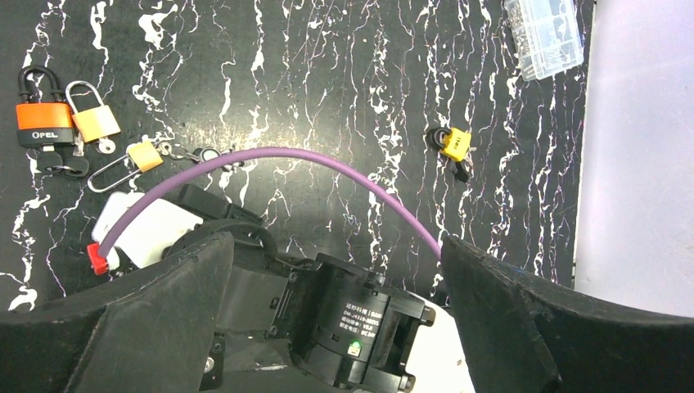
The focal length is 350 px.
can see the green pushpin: no
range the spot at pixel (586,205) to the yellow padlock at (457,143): 431mm
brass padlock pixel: (94,121)
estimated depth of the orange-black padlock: 349mm
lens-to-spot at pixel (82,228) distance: 386mm
